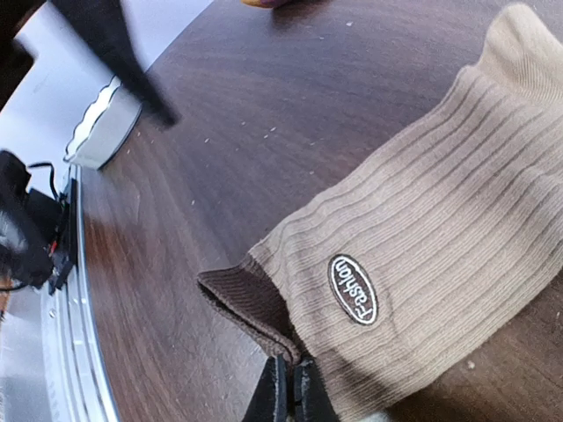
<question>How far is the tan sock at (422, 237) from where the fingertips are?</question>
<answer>0.063 metres.</answer>
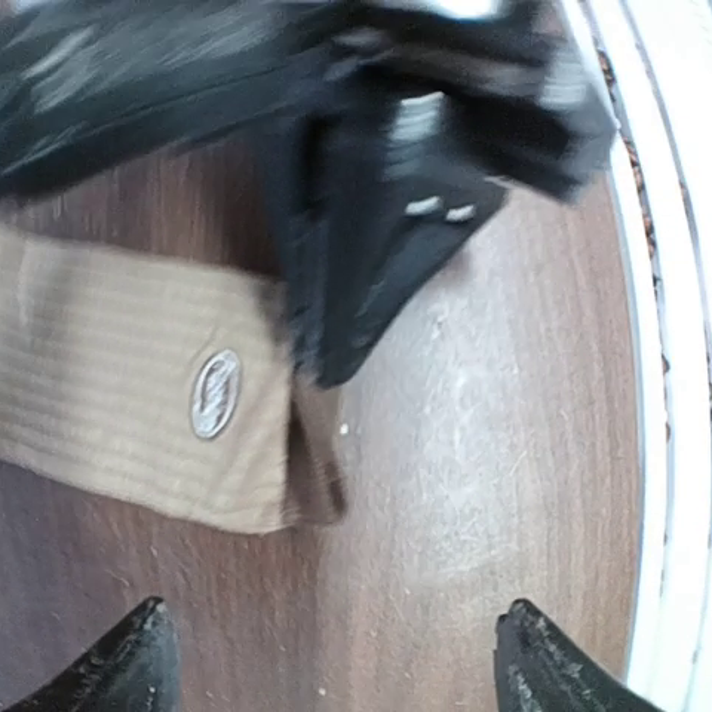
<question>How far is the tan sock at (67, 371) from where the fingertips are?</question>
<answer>0.123 metres.</answer>
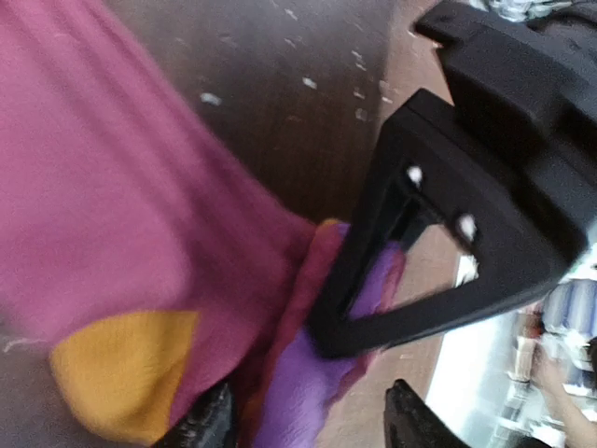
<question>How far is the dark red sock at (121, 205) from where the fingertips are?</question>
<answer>0.080 metres.</answer>
